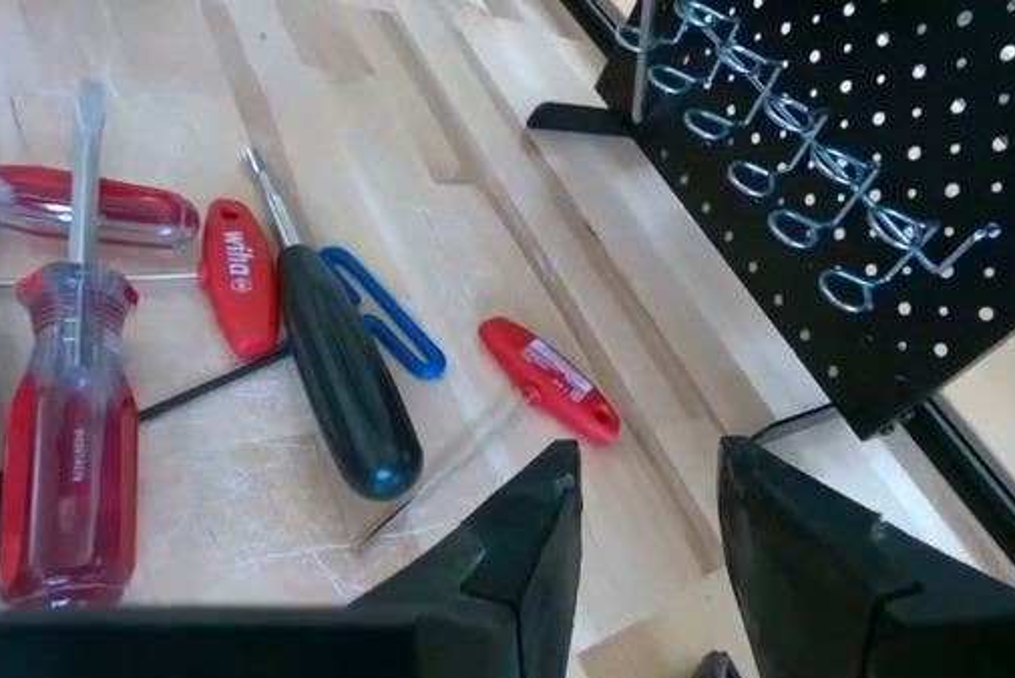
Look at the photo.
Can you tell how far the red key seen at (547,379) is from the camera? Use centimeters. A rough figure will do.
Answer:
28
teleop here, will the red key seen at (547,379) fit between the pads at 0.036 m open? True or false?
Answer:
True
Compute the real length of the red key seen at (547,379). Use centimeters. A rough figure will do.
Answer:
8
